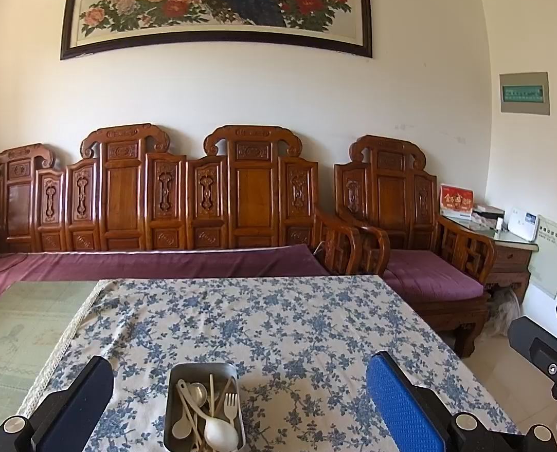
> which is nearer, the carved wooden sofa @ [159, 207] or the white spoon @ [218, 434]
The white spoon
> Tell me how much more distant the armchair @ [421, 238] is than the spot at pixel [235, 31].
Roughly 1.0 feet
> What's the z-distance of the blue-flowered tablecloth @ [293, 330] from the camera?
Roughly 2.5 feet
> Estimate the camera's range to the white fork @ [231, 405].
Roughly 1.6 feet
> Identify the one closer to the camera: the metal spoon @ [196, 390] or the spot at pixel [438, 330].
The metal spoon @ [196, 390]
